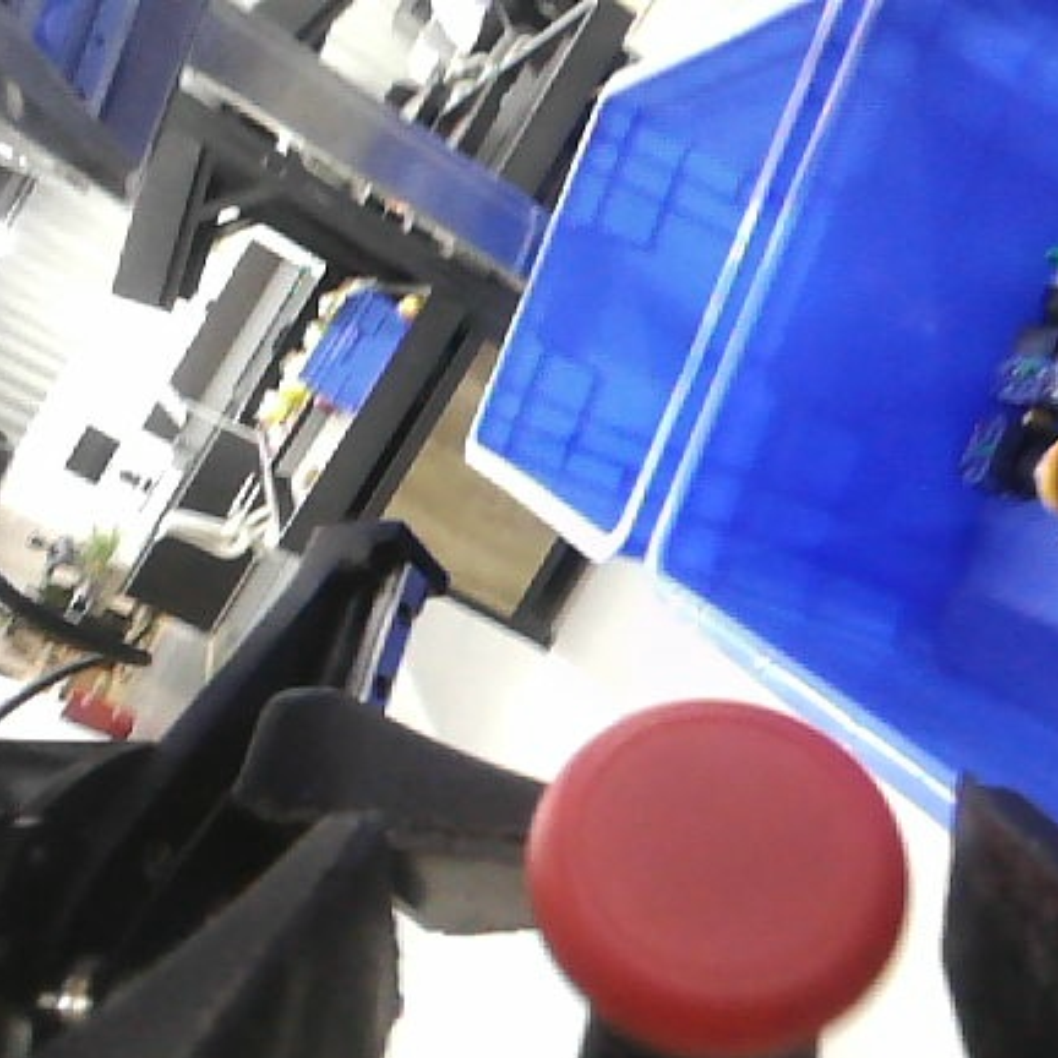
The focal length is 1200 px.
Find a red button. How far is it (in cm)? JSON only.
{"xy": [713, 855], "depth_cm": 11.8}
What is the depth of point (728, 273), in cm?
59.5
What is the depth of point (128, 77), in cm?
83.7
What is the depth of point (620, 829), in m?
0.120
